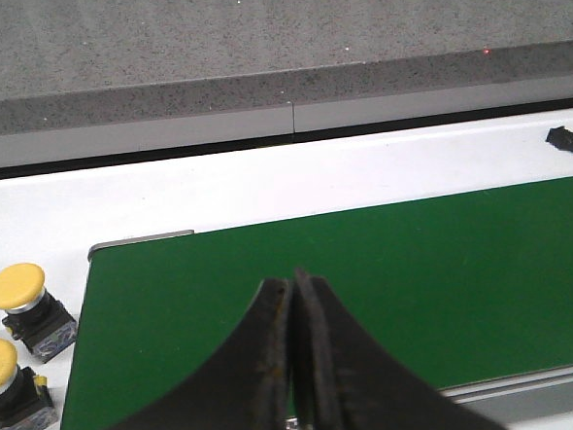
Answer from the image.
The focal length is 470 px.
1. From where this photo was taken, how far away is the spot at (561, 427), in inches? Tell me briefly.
Looks like 12.4 in.
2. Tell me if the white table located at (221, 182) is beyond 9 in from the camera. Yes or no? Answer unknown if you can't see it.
yes
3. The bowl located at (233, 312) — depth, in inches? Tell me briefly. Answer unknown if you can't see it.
unknown
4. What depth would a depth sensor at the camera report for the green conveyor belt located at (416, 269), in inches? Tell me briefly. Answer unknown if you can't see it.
Roughly 13.2 in.
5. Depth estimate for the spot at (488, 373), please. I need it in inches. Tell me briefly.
Roughly 11.1 in from the viewpoint.
